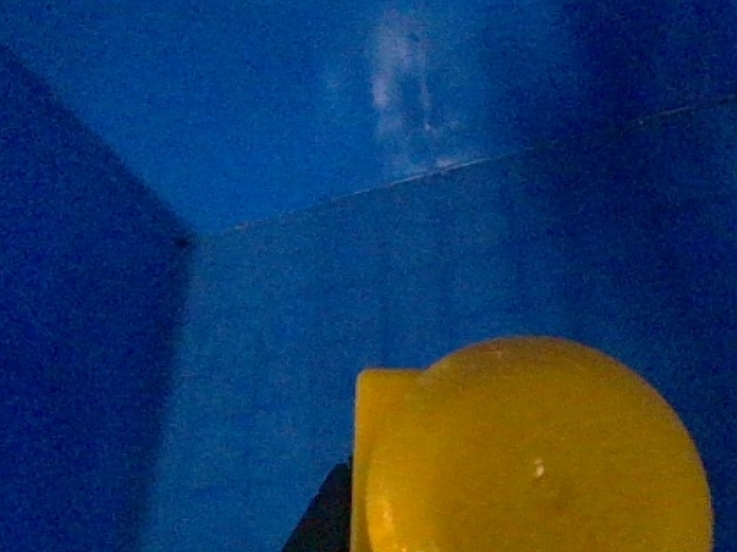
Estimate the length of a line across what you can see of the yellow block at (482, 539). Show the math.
Physical span: about 3.4 cm
Opposite edges: (351, 534), (712, 550)
Span in the image = sqrt((712 - 351)^2 + (550 - 534)^2) = 361 px
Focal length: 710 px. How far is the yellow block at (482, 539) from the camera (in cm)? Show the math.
Distance = focal length * physical span / span in the image = 710 * 3.4 / 361 = 6.7 cm
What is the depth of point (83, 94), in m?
0.31
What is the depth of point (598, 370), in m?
0.07
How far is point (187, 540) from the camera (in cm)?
29.6
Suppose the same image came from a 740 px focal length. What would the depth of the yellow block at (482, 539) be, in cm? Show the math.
Distance = focal length * physical span / span in the image = 740 * 3.4 / 361 = 7.0 cm
